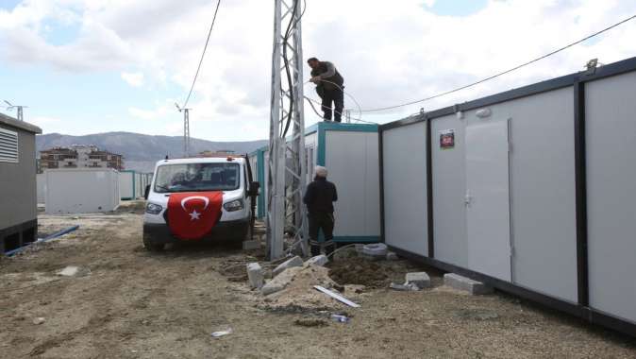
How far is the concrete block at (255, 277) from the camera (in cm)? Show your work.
Edges: (255, 262), (255, 289)
Physical size ≈ 39.4 cm
Apparent size = 289 - 262 = 27 px
Focal length ≈ 520 px
Distance = focal length · physical size / apparent size = 520 · 39.4 / 27 = 758.8 cm
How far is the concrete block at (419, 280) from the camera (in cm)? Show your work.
Edges: (405, 280), (430, 280)
Physical size ≈ 36.9 cm
Apparent size = 430 - 405 = 25 px
Distance = focal length · physical size / apparent size = 520 · 36.9 / 25 = 767.5 cm
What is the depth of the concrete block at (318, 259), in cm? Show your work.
Edges: (307, 263), (327, 257)
Physical size ≈ 35.0 cm
Apparent size = √((327 - 307)² + (263 - 257)²) = 21 px
Distance = focal length · physical size / apparent size = 520 · 35.0 / 21 = 866.7 cm
